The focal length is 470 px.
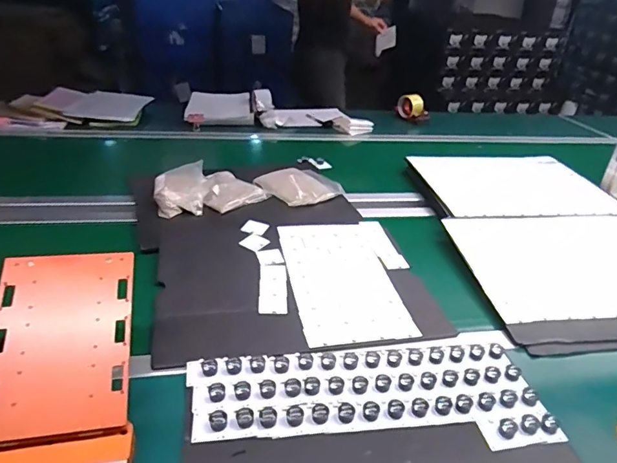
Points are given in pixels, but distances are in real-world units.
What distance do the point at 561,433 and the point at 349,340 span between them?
1.027 ft

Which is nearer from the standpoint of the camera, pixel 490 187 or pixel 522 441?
pixel 522 441

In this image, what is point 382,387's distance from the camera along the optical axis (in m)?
0.67

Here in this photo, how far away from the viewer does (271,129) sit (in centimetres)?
158.5

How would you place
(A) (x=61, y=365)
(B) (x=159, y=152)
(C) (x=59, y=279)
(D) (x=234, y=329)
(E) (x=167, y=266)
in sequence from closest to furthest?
(A) (x=61, y=365) < (C) (x=59, y=279) < (D) (x=234, y=329) < (E) (x=167, y=266) < (B) (x=159, y=152)

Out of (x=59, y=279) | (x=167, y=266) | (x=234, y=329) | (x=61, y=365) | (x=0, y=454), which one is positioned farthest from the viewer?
(x=167, y=266)

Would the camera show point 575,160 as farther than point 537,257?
Yes

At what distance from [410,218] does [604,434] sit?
581 mm

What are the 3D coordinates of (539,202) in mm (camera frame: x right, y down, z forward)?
(578, -74, 1183)

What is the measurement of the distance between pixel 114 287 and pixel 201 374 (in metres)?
0.17

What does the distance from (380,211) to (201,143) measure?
2.177 ft

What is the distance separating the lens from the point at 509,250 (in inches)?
38.20

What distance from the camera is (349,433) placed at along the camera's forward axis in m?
0.60

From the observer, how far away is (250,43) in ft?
8.12

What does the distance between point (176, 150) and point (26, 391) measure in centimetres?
103.9

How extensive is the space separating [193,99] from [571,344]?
140.4 cm

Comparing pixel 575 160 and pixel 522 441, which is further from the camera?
pixel 575 160

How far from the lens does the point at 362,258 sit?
3.144 feet

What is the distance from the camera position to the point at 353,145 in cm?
152.6

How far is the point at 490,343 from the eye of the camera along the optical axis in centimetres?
76.7

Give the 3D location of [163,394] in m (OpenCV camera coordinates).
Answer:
(-0.196, 0.220, 0.643)

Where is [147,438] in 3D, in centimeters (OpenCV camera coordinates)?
(-19.7, 25.3, 58.2)

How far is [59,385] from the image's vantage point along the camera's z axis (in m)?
0.56
